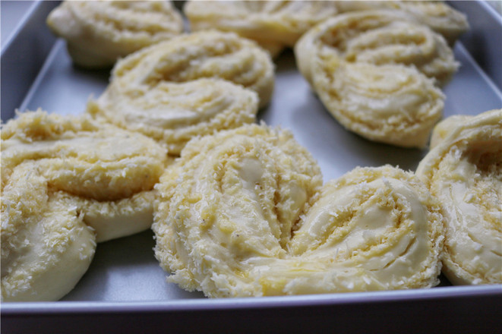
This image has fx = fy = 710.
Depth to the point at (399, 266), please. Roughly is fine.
~26 cm
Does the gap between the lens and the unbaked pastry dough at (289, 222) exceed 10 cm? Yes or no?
yes
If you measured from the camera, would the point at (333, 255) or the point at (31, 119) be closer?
the point at (333, 255)
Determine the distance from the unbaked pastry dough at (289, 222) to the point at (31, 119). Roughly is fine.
~12 cm
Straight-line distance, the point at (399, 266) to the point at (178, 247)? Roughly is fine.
~8 cm
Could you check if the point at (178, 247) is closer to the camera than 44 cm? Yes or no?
yes
